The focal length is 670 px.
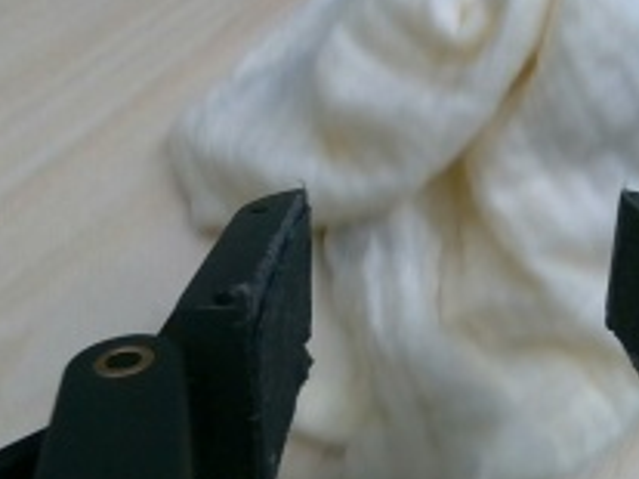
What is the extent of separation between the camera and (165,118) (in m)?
0.19

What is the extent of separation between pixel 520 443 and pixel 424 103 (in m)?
0.07

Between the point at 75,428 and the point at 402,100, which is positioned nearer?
the point at 75,428

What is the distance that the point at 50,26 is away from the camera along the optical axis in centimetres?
20.4

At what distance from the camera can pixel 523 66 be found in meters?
0.13

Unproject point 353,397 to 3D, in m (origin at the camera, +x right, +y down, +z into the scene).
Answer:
(0.008, 0.035, 0.152)

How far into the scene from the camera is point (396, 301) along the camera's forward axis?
0.481ft

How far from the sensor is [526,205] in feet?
0.44

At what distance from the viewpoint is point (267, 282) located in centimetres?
7.9

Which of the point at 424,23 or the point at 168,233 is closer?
the point at 424,23

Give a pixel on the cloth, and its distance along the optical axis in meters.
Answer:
(492, 140), 0.136 meters

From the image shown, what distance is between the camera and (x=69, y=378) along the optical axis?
0.227ft

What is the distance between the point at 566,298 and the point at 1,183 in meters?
0.14

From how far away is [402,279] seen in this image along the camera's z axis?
148mm

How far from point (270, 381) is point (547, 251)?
7.2cm

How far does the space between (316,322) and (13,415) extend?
0.216 feet

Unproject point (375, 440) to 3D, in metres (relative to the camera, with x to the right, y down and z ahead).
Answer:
(0.013, 0.043, 0.147)

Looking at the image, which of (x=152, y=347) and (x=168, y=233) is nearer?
(x=152, y=347)
